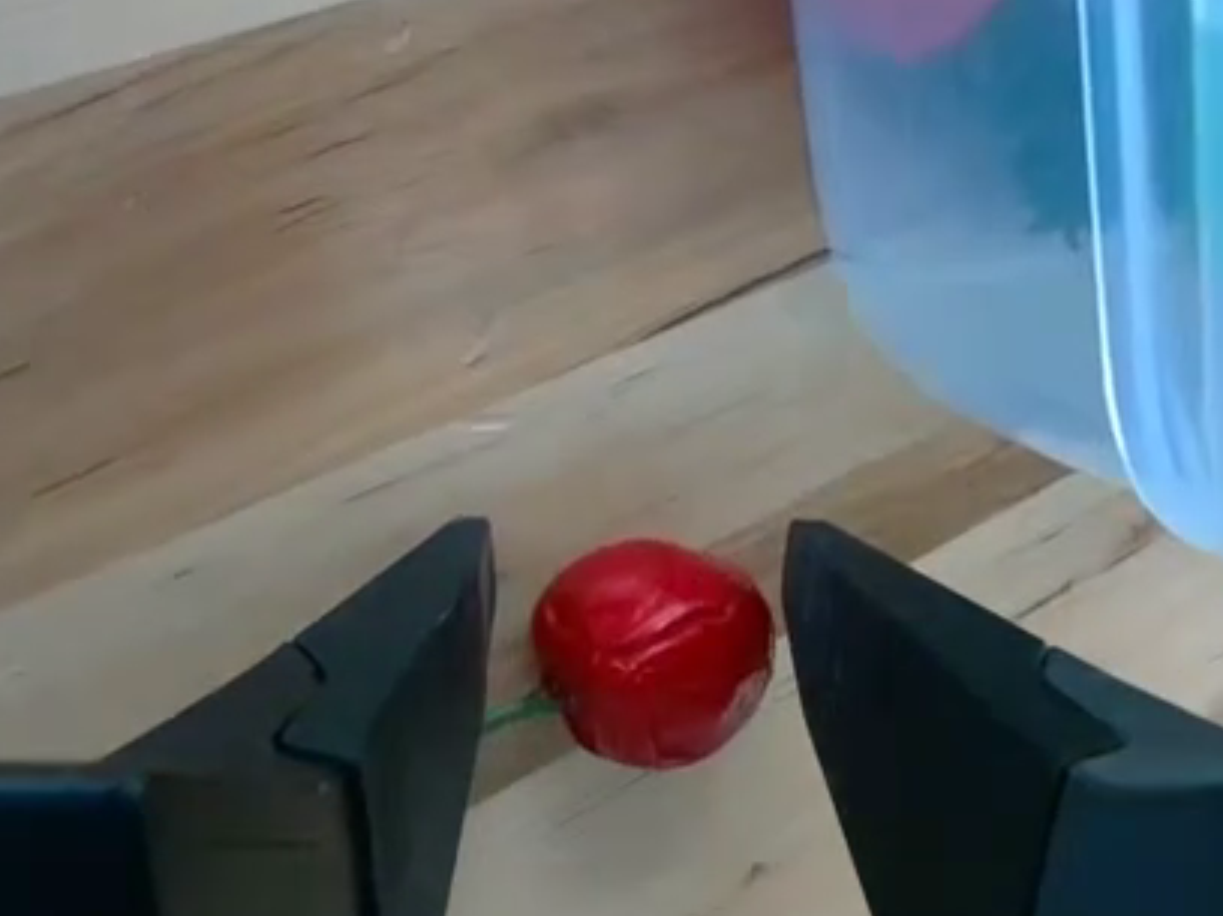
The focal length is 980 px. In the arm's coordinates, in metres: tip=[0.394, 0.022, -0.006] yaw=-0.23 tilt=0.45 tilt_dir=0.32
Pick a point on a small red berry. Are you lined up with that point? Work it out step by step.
Small red berry: pixel (650, 647)
Spot straight below the gripper: (656, 572)
Gap right in the image: about -0.004 m
Gap up in the image: about -0.006 m
Image right, in the arm's axes = (cos(yaw), sin(yaw)) = (cos(-0.23), sin(-0.23)) = (0.974, -0.228)
Image up, in the arm's axes = (-sin(yaw), cos(yaw)) = (0.228, 0.974)
Move = gap right * image right + gap up * image up = -0.004 * (0.974, -0.228) + (-0.006) * (0.228, 0.974) = (-0.005, -0.005) m
Goal = tip + move = (0.394, 0.022) + (-0.005, -0.005) = (0.389, 0.017) m
Distance to move = sqrt((-0.005)^2 + (-0.005)^2) = 0.007 m
Lined up (within 0.02 m)? 0.007 < 0.02, so yes
